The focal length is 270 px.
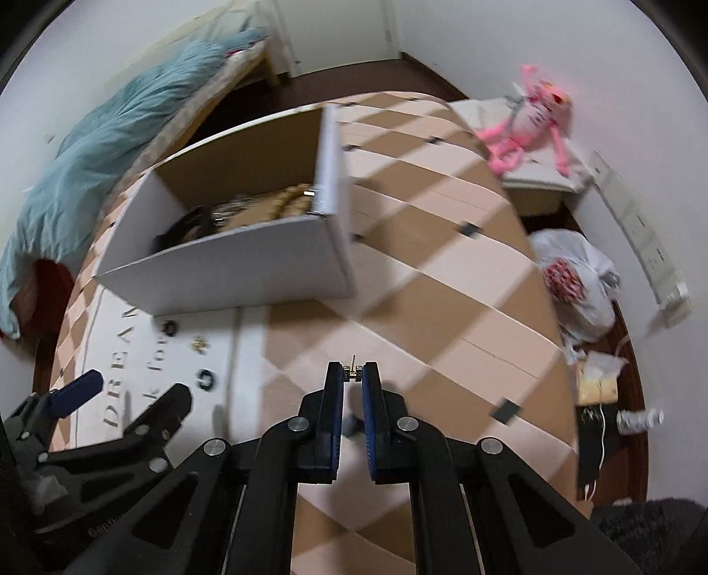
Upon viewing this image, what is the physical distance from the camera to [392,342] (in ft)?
0.49

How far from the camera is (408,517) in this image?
0.10m

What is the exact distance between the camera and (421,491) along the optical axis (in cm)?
4.8

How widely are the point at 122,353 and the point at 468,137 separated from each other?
1.290 feet

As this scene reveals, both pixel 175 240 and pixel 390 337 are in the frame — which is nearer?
pixel 390 337

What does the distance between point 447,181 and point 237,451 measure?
0.729 feet

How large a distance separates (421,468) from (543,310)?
134 mm

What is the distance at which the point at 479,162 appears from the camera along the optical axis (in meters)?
0.20

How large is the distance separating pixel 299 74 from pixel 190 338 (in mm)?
2460

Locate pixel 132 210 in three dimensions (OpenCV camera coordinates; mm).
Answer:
(-182, -75, 162)

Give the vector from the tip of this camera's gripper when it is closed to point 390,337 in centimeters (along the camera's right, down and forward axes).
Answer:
(2.0, -1.6, 2.0)

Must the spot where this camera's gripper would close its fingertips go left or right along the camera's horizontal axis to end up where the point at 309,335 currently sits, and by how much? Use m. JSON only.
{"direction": "left", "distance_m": 0.026}

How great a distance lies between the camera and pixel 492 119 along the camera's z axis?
62.7 cm

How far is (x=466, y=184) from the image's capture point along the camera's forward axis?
0.19 meters

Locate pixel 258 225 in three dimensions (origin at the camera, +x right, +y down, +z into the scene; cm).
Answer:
(-3.9, -3.2, 10.6)

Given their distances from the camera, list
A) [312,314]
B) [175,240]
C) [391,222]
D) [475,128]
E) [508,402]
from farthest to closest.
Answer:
[475,128] → [175,240] → [391,222] → [312,314] → [508,402]

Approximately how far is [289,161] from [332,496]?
23.4 centimetres

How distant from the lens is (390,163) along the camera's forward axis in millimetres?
218

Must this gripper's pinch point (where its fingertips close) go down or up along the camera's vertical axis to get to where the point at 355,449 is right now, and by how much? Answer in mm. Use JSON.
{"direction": "down", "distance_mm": 40}

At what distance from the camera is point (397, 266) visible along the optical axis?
0.17 metres

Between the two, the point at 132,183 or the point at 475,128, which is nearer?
the point at 132,183

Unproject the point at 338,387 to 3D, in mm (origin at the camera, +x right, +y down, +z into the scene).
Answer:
(-5, 32, 96)

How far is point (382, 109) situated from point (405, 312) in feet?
0.89

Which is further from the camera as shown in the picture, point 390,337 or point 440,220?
point 440,220

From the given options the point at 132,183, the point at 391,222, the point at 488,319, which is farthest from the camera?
the point at 132,183

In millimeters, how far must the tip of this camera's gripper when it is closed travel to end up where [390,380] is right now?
22

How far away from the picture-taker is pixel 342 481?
118 millimetres
